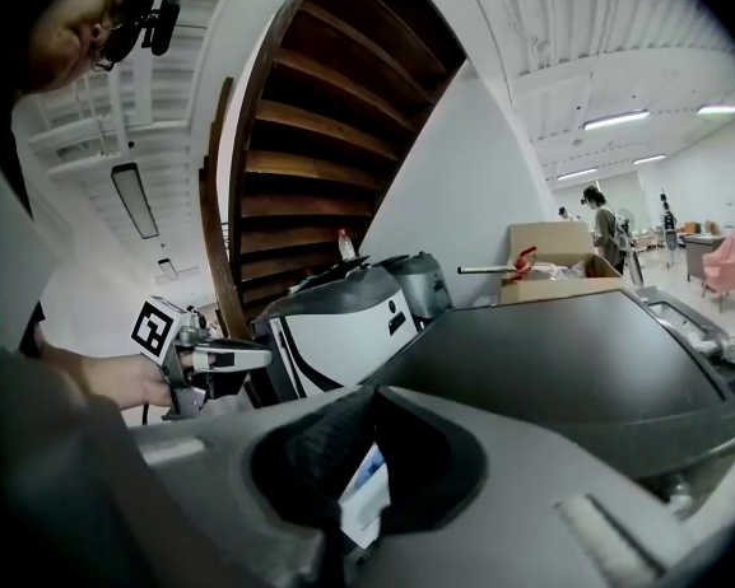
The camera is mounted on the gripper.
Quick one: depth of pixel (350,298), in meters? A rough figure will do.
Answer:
Somewhere near 0.61 m.
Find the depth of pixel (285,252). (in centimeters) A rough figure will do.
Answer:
The depth is 165 cm.
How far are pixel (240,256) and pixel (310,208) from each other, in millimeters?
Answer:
The distance is about 620 mm.
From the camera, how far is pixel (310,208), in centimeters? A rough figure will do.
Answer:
The depth is 135 cm.
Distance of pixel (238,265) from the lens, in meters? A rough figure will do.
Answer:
1.26 m or so.
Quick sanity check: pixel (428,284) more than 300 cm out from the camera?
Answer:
no
